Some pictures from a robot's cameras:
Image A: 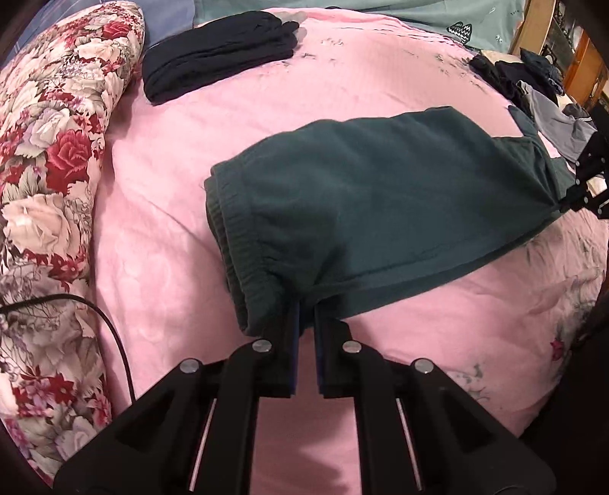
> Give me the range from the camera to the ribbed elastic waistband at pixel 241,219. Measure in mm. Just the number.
131
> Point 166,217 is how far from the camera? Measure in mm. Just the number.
159
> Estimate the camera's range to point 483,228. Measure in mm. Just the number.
158
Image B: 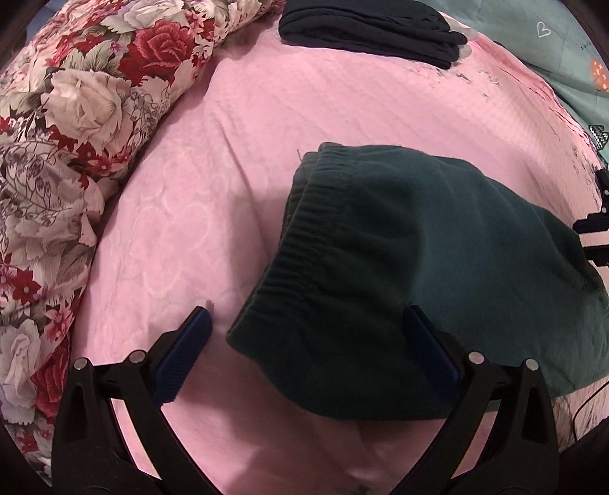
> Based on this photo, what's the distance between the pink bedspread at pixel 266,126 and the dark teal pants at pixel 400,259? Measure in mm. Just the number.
122
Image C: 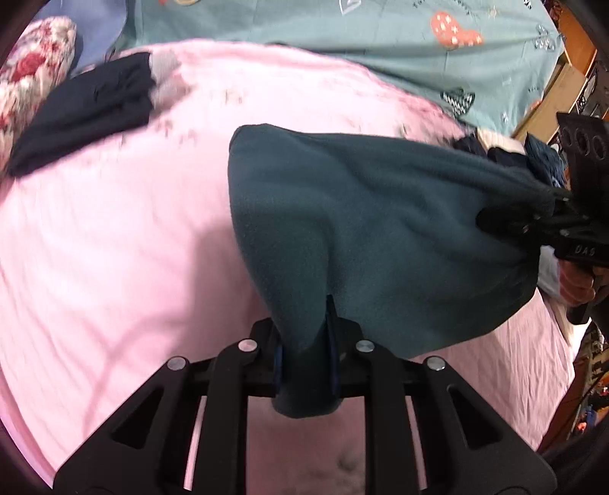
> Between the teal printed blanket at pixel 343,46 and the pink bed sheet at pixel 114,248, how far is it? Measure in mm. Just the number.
489
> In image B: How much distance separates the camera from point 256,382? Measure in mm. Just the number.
93
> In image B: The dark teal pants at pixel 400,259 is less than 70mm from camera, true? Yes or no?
no
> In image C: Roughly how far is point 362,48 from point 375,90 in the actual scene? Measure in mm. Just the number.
98
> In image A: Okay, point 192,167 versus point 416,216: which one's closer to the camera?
point 416,216
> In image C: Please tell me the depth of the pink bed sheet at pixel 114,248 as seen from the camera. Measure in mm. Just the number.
135
